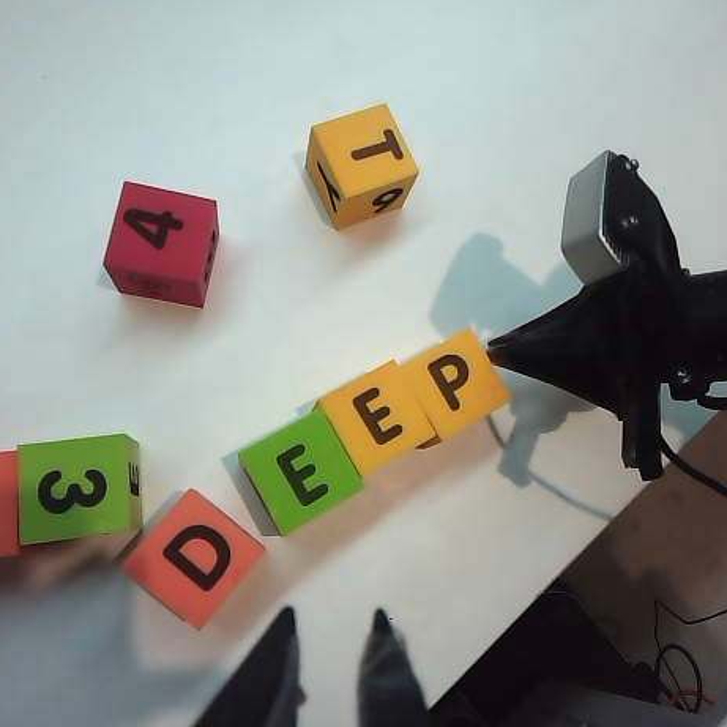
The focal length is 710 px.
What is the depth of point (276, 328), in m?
0.45
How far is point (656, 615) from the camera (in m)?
1.21
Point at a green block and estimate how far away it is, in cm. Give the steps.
Location: (79, 483)
Edge pixels: (73, 439), (83, 534)
Apparent size = sqrt((83 - 73)^2 + (534 - 439)^2) = 96 px
Physical size: about 4.8 cm
Depth = focal length * physical size / apparent size = 710 * 4.8 / 96 = 35.5 cm
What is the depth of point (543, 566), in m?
0.45
